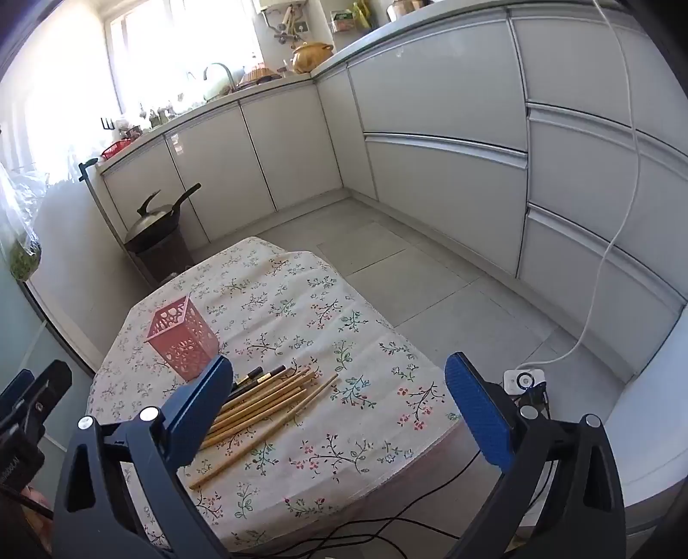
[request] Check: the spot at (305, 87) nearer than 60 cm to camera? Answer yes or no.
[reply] No
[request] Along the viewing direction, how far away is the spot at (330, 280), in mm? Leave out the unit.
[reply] 464
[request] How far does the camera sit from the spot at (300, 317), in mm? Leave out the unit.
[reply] 406
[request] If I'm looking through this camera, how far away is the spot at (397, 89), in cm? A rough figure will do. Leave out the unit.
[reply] 63
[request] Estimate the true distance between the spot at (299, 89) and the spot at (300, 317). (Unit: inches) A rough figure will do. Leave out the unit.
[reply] 49
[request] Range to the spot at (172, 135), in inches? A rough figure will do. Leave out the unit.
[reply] 37
